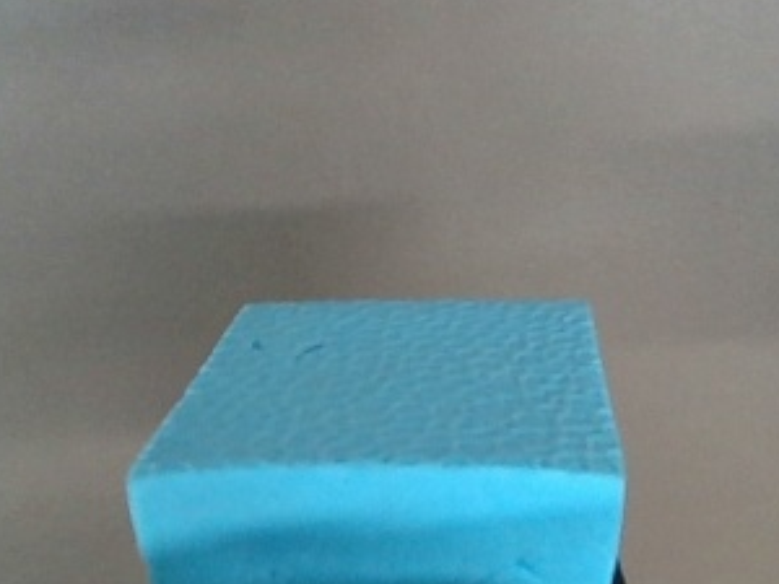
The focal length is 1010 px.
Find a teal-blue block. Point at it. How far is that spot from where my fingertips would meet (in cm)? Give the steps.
Where the fingertips would meet: pixel (402, 559), depth ≈ 16.4 cm
Teal-blue block: pixel (377, 489), depth ≈ 11.3 cm
Ahead = object depth - fingertip depth = 11.3 - 16.4 = -5.1 cm
Right of the fingertips ≈ 0.1 cm
Down from the fingertips ≈ -2.6 cm
Straight-line distance = √(ahead² + right² + down²) = √((-5.1)² + 0.1² + (-2.6)²) = 5.7 cm
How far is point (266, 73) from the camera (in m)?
0.282
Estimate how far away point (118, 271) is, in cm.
30.2
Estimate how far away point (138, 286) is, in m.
0.304
